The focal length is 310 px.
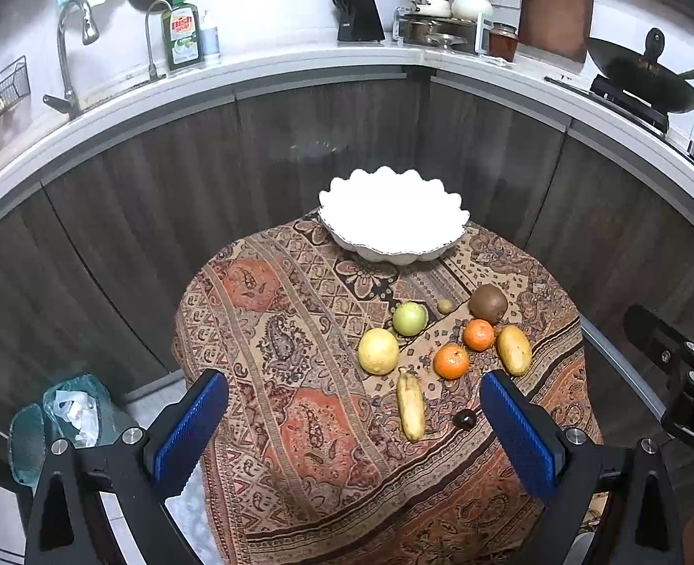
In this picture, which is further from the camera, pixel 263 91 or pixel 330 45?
pixel 330 45

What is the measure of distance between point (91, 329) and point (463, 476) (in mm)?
803

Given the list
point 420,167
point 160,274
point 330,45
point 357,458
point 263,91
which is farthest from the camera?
point 330,45

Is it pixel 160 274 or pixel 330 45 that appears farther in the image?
pixel 330 45

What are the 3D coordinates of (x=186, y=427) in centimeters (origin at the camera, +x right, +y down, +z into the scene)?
(-4.8, 4.3, 7.5)

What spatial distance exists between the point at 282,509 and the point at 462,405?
256 mm

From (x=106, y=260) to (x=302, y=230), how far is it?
426mm

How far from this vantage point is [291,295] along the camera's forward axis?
48.9 centimetres

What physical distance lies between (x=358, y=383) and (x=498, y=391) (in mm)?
310

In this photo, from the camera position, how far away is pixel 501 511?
25.1 cm

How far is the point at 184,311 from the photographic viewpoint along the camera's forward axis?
46.2 cm

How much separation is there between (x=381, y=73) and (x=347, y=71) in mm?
91

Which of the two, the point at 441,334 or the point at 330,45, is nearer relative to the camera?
the point at 441,334

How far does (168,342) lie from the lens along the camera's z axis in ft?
2.359

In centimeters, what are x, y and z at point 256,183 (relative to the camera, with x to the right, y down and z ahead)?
(-18.9, -20.4, 59.6)

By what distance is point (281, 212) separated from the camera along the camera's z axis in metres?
0.679

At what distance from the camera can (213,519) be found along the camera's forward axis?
0.767 ft

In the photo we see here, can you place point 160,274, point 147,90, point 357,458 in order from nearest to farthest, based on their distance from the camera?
point 357,458, point 147,90, point 160,274

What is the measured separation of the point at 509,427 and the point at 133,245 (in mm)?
660

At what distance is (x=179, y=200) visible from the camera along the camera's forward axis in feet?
1.706

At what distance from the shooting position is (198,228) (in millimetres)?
584

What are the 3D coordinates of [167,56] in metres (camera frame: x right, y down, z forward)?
(-0.532, -0.663, 0.601)

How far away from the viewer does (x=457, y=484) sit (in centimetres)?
28.6
